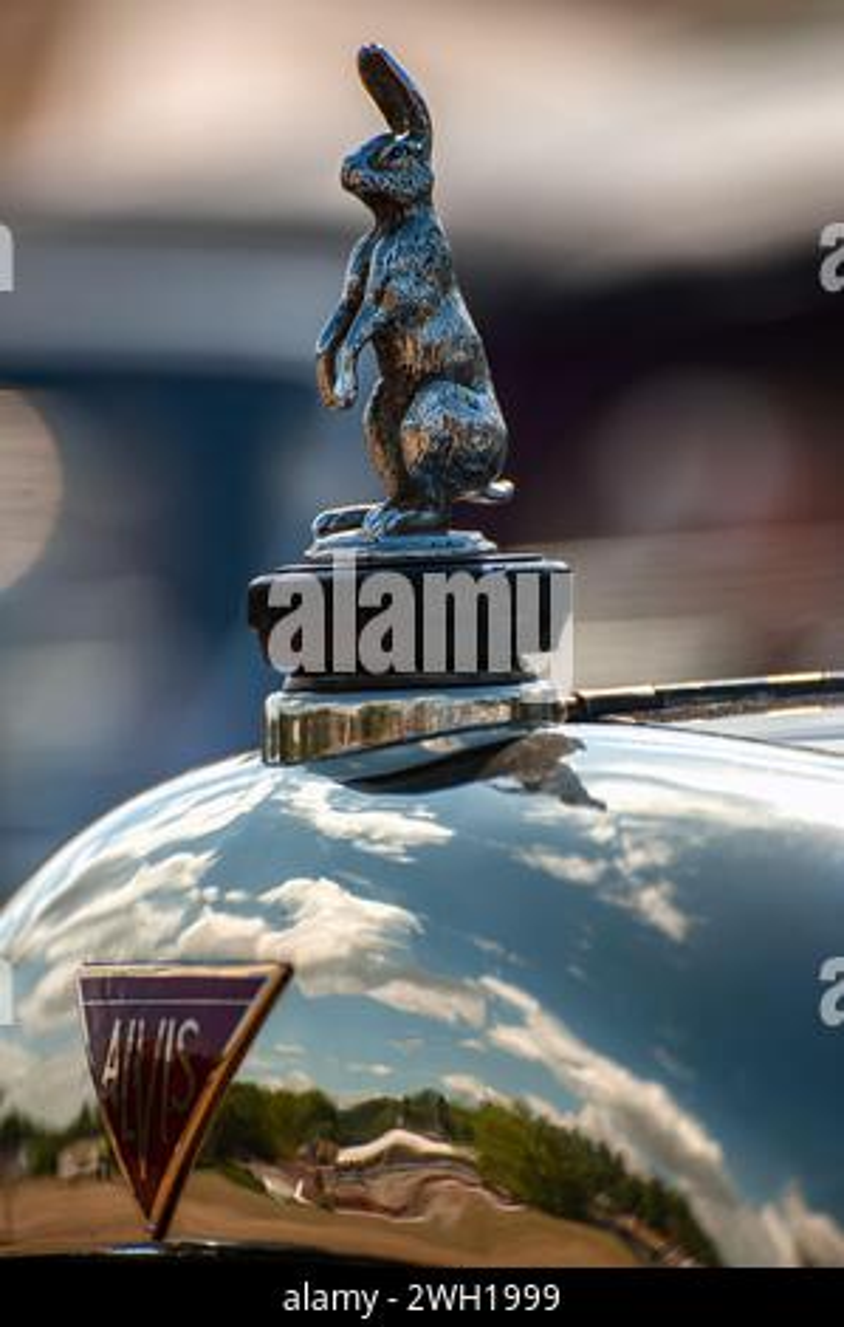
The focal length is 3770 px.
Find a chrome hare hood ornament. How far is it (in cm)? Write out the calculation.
Pixel: (410, 334)
Edges: (376, 46), (427, 532)
Apparent size = √((427 − 376)² + (532 − 46)²) = 489 px
True size ≈ 11.5 cm
Distance = focal length × true size ÷ apparent size = 3770 × 11.5 ÷ 489 = 88.7 cm
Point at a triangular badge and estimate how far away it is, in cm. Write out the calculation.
Pixel: (167, 1060)
Edges: (153, 1238), (190, 967)
Apparent size = √((190 − 153)² + (1238 − 967)²) = 274 px
True size ≈ 5.8 cm
Distance = focal length × true size ÷ apparent size = 3770 × 5.8 ÷ 274 = 79.8 cm
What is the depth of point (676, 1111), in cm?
74.8
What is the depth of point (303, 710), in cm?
85.2
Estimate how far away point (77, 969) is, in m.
0.82
